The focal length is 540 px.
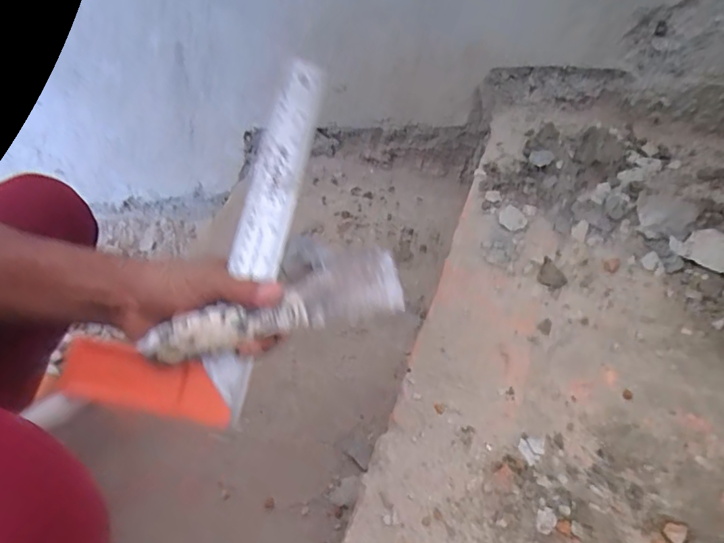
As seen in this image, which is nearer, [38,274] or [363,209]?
[38,274]

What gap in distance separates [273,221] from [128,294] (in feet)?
0.408

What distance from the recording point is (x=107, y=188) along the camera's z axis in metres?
0.980

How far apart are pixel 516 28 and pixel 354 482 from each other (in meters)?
0.786

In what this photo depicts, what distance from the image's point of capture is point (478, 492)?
0.422 meters

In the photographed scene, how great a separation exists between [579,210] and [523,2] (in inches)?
17.37

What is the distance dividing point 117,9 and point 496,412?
0.703m

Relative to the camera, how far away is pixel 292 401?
63.6cm

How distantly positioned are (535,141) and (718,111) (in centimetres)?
20.6

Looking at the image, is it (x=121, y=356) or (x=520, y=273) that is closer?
(x=121, y=356)

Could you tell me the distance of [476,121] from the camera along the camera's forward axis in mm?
732

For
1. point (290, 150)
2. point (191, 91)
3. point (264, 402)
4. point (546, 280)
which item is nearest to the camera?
point (290, 150)

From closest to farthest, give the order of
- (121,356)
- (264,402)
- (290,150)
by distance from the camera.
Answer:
(121,356) → (290,150) → (264,402)

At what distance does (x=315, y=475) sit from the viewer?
1.898 feet

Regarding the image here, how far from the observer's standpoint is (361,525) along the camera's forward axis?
1.343 ft

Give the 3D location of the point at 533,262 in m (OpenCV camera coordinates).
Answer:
(0.176, -0.009, 0.550)

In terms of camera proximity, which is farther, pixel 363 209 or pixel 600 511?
pixel 363 209

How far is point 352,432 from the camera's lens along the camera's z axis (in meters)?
0.606

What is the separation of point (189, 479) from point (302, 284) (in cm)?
30.8

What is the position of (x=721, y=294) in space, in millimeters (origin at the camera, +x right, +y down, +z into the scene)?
(347, 22, 519)

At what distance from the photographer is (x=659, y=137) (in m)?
0.664

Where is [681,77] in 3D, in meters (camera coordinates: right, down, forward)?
(0.365, -0.221, 0.613)

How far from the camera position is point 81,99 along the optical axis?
2.734 ft
